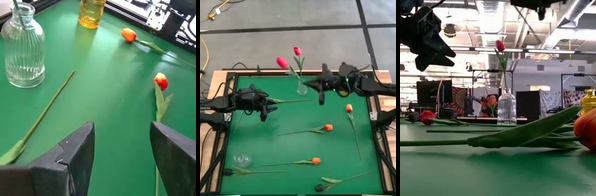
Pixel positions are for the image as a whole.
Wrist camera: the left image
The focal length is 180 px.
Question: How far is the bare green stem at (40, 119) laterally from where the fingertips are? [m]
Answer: That's 0.116 meters left.

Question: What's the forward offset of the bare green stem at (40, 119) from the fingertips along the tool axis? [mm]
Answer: Something like 155 millimeters.

